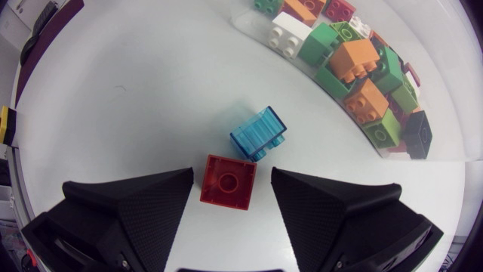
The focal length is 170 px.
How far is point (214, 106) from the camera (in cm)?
13.9
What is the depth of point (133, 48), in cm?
15.5
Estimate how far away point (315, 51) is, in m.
0.112
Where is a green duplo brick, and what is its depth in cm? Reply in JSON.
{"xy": [321, 44], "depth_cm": 10.1}
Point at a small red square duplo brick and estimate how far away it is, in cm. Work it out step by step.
Location: (229, 172)
Edges: (204, 178), (251, 187)
Apparent size = sqrt((251 - 204)^2 + (187 - 178)^2) = 48 px
Actual size: about 3.1 cm
Depth = focal length * actual size / apparent size = 170 * 3.1 / 48 = 11.0 cm
